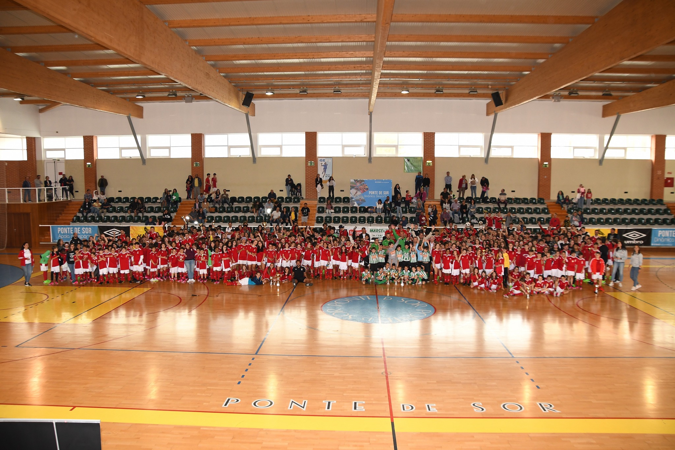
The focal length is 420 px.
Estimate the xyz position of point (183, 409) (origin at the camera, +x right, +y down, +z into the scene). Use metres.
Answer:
(-2.84, 3.39, 7.70)

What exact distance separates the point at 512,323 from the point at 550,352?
2129 millimetres

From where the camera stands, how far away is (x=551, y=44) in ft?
53.8

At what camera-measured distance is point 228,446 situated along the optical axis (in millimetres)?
6676

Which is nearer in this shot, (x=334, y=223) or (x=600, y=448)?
(x=600, y=448)

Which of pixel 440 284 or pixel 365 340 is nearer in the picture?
pixel 365 340

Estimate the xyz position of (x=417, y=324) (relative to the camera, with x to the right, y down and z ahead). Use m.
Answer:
(2.35, 2.93, 12.30)

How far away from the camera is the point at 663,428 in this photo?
7.13m

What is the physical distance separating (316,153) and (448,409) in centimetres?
2329

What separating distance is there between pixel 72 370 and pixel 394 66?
1713 cm

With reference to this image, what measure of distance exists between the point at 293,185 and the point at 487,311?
17987mm

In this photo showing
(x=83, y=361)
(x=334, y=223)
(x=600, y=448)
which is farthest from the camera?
(x=334, y=223)

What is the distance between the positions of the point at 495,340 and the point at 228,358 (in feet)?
22.4

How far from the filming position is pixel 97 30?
35.3 feet

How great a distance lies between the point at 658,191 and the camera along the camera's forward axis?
1137 inches

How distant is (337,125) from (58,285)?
732 inches

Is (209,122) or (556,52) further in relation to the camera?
(209,122)

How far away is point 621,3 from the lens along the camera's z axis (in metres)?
12.7

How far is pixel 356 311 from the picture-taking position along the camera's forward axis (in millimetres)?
13641

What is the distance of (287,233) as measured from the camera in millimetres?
20891

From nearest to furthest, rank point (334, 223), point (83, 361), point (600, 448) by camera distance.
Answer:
point (600, 448) → point (83, 361) → point (334, 223)

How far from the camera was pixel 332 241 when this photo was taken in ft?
60.7

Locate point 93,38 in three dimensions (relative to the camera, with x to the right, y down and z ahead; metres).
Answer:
(-6.33, -4.84, 10.86)
